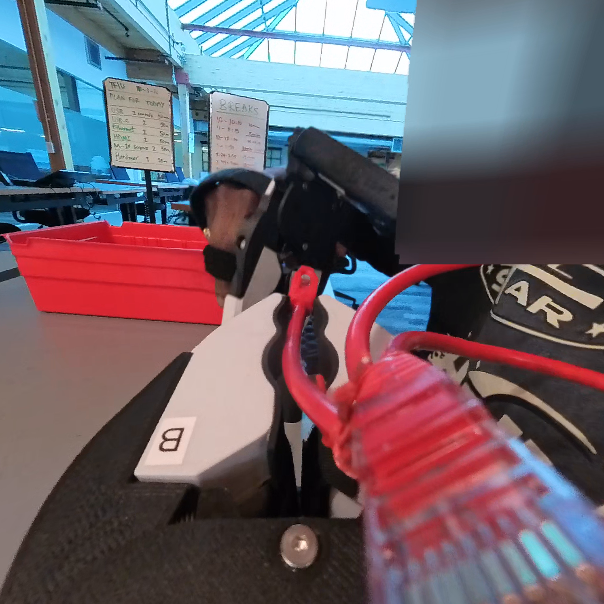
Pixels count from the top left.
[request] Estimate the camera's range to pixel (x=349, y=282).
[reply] 2.585 m
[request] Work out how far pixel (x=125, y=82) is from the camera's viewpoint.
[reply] 1.358 m
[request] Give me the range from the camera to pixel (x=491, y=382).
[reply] 0.218 m
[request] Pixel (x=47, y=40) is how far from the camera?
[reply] 3.738 m
